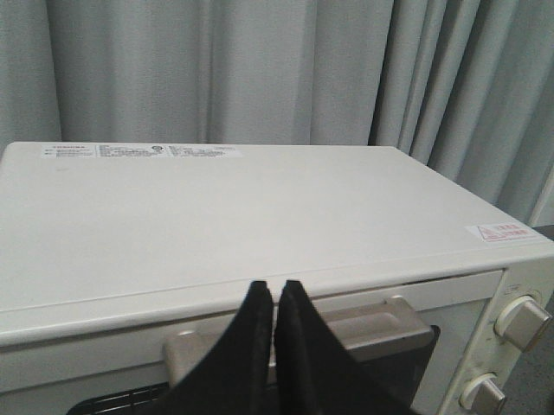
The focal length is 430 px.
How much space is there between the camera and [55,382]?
0.597ft

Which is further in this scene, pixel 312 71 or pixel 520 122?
pixel 520 122

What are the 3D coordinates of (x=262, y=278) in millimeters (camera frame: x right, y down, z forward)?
(-7, 44, 212)

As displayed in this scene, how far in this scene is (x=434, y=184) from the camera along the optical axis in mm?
380

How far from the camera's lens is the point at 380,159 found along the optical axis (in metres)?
0.421

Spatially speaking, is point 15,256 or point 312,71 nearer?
point 15,256

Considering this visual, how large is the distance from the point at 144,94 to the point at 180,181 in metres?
0.165

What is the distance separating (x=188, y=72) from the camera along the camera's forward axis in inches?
17.47

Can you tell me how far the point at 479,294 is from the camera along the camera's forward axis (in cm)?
27.7

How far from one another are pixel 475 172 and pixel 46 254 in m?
0.673

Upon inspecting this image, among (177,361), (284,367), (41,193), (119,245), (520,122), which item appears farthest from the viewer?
(520,122)

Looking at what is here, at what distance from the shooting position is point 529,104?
0.673 metres

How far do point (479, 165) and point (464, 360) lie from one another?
47.9 cm

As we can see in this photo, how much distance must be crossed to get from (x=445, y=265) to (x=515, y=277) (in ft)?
0.212

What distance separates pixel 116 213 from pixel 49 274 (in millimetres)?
61

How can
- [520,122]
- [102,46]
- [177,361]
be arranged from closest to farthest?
[177,361], [102,46], [520,122]

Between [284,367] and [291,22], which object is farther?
[291,22]

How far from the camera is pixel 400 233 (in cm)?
28.3

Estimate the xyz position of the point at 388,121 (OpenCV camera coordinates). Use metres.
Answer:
(0.151, -0.094, 0.582)

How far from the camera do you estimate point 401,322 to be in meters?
0.219

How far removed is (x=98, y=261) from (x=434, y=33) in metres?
0.507

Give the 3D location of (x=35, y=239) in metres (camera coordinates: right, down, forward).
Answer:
(-0.119, 0.025, 0.212)

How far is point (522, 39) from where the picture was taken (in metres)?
0.625
